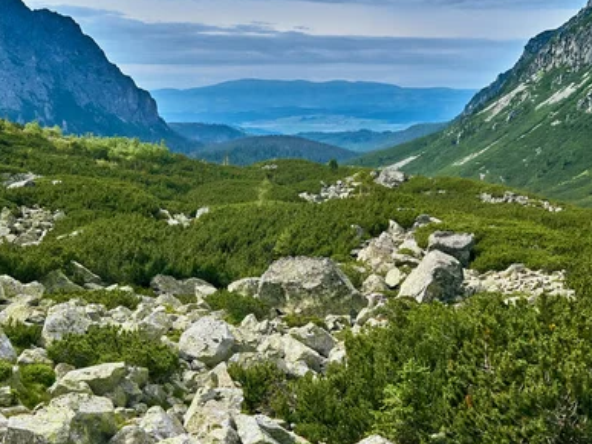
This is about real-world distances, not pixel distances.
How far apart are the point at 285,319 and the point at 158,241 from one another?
10.4m

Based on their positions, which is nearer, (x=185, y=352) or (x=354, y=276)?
(x=185, y=352)

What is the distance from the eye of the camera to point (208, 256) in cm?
2472

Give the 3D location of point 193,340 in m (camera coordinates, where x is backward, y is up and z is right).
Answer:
(-12.83, -2.28, -1.97)

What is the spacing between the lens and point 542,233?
2823 centimetres

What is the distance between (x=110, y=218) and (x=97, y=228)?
13.1 ft

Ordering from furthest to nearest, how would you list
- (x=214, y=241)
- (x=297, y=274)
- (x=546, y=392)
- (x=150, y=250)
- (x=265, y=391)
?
(x=214, y=241)
(x=150, y=250)
(x=297, y=274)
(x=265, y=391)
(x=546, y=392)

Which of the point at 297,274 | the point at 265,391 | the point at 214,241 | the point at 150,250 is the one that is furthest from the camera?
the point at 214,241

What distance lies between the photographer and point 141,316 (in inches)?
586

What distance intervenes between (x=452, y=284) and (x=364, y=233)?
948 cm

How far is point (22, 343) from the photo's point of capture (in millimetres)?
11671

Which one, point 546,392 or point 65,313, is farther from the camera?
point 65,313

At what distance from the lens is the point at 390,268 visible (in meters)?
23.4

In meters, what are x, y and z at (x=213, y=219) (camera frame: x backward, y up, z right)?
(-31.78, 0.11, -3.96)

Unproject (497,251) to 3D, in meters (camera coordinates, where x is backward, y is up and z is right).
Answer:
(-24.68, -1.08, 7.36)

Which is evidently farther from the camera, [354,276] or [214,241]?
[214,241]

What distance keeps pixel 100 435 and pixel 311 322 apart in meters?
8.98

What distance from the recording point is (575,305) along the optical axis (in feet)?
37.0

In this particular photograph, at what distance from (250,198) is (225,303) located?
32.5 meters

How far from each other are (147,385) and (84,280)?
955 cm

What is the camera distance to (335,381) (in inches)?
429

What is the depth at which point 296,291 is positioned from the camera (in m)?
18.7

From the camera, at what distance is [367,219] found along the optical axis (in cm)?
3008
